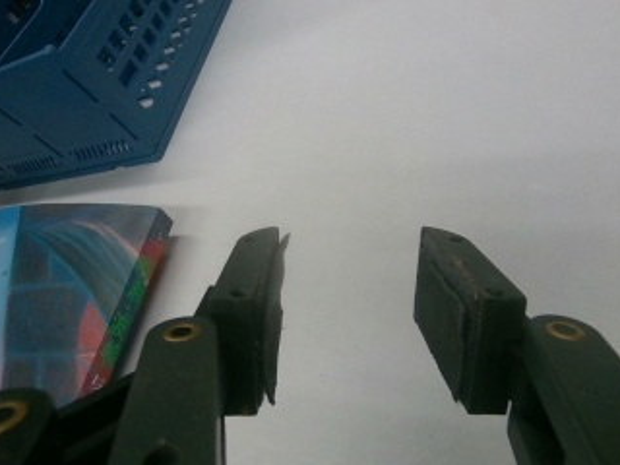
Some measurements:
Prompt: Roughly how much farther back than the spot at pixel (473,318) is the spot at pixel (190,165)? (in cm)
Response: 21.3 cm.

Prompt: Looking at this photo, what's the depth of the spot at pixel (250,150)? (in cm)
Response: 26.8 cm.

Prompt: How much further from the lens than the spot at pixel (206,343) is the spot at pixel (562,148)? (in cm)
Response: 11.5 cm.

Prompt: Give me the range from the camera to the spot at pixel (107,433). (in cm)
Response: 6.2 cm.

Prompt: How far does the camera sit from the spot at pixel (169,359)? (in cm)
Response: 6.3 cm.

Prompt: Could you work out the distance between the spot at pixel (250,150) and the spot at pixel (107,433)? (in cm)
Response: 22.2 cm.

